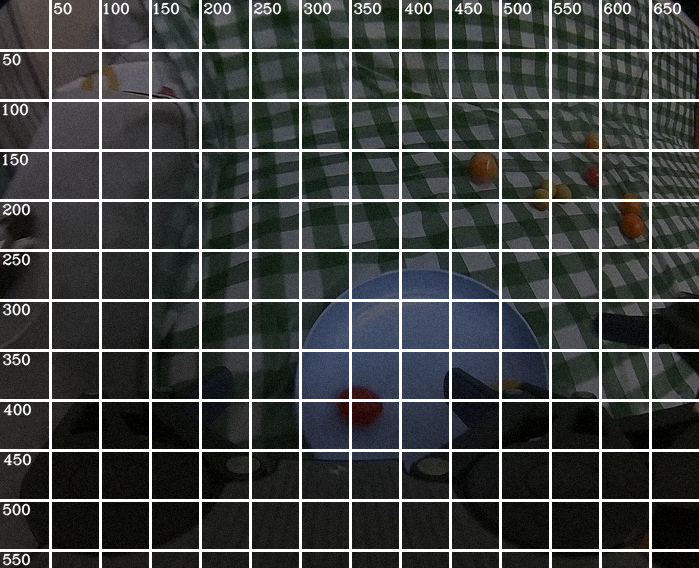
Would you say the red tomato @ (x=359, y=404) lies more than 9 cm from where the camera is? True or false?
true

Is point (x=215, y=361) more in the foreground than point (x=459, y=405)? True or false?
false

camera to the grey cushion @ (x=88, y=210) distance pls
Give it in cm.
20.2 cm

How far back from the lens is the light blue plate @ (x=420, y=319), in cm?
26.6 cm

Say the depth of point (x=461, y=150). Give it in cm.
40.6 cm

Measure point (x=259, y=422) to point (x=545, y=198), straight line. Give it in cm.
39.3 cm

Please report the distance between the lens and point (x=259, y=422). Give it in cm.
22.6 cm

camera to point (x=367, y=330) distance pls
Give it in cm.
26.2 cm

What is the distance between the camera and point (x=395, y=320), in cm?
26.6 cm

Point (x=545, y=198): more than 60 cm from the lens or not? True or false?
false

